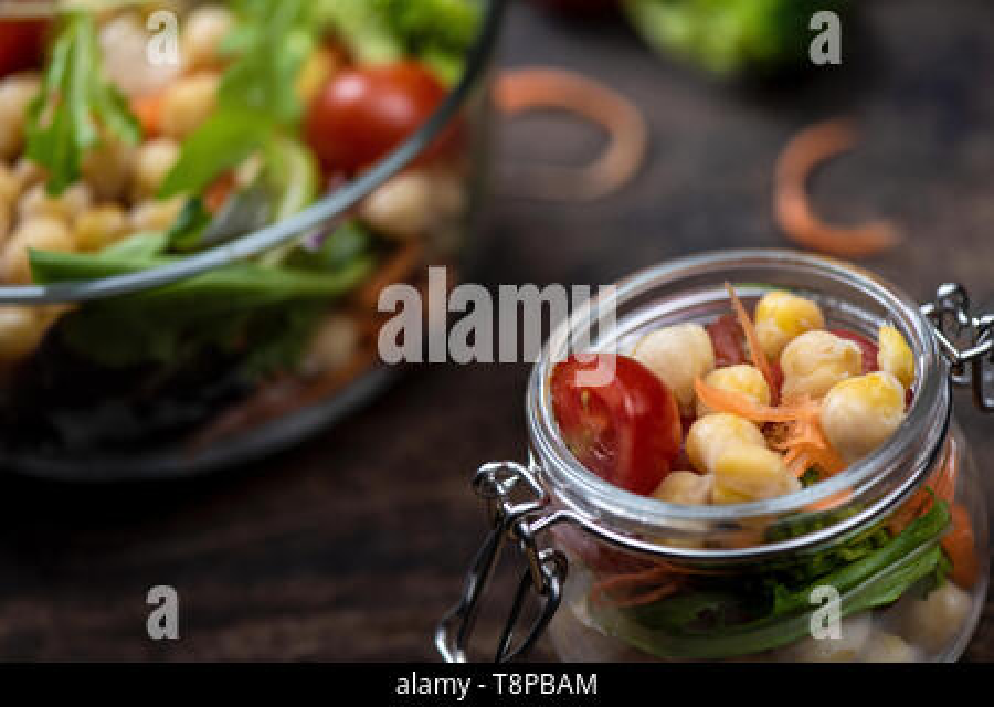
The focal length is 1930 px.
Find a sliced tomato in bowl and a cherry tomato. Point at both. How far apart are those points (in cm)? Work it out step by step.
Sliced tomato in bowl: pixel (617, 420), depth ~ 28.2 cm
Cherry tomato: pixel (372, 113), depth ~ 40.4 cm
Offset across the image ~ 7.4 cm
Depth offset = 40.4 - 28.2 = 12.2 cm
Straight-line distance = sqrt(offset across the image**2 + depth offset**2) = sqrt(7.4**2 + 12.2**2) = 14.3 cm
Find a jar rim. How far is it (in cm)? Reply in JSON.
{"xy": [849, 480], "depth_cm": 27.2}
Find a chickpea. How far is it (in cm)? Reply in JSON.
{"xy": [677, 359], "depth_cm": 29.4}
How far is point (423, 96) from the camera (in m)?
0.413
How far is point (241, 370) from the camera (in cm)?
37.9
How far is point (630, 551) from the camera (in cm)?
28.3
